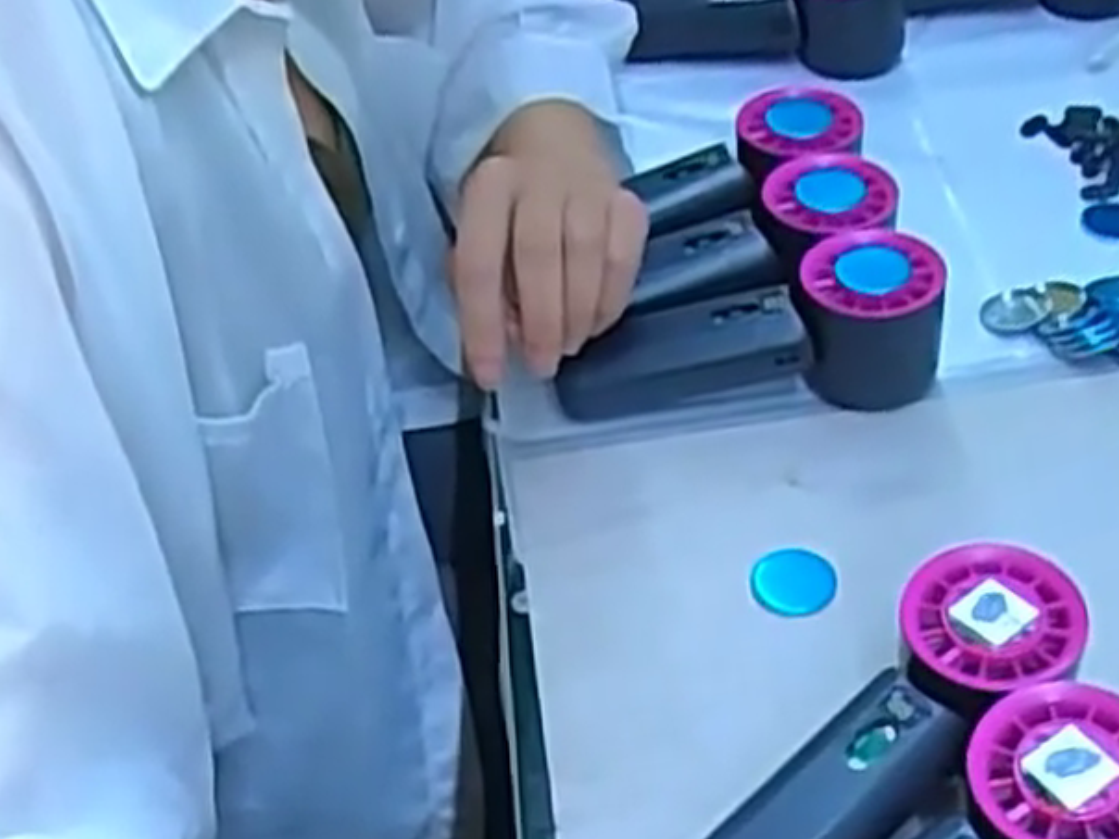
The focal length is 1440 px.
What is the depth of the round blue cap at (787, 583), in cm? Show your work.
Edges: (748, 583), (838, 583)
Actual size ≈ 3.3 cm
Apparent size = 838 − 748 = 90 px
Distance from the camera = focal length × actual size / apparent size = 1440 × 3.3 / 90 = 52.8 cm
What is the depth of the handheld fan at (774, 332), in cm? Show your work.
Edges: (560, 366), (940, 354)
Actual size ≈ 15.3 cm
Apparent size = √((940 − 560)² + (366 − 354)²) = 380 px
Distance from the camera = focal length × actual size / apparent size = 1440 × 15.3 / 380 = 58.0 cm
